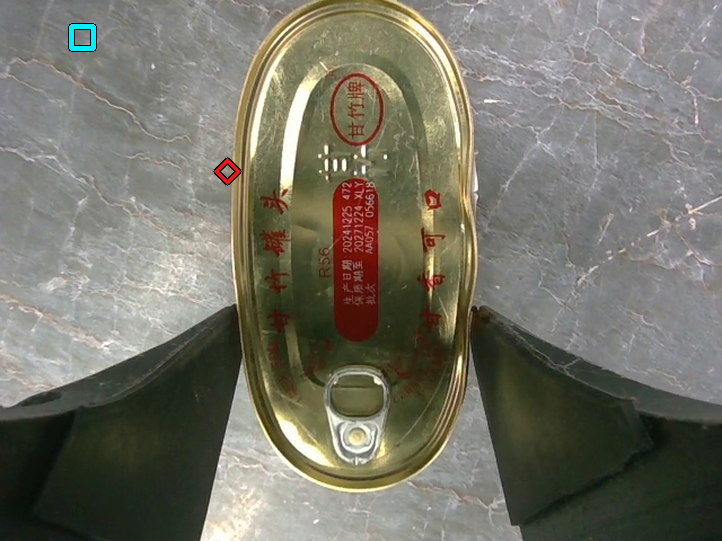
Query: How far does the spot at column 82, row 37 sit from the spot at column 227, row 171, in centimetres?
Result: 7.1
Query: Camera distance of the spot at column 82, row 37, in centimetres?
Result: 16.1
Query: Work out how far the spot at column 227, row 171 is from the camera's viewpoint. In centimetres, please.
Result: 16.9
